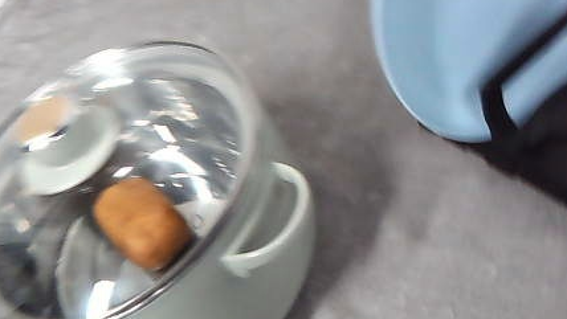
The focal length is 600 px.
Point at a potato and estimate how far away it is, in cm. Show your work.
Position in the image: (142, 221)
Endpoints: (115, 246), (169, 199)
Size in pixels = √((169 - 115)² + (246 - 199)²) = 72 px
Actual size ≈ 5.2 cm
Distance from the camera = focal length × actual size / size in pixels = 600 × 5.2 / 72 = 43.3 cm
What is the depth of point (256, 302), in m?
0.388
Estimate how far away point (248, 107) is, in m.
0.391
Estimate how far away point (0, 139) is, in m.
0.467
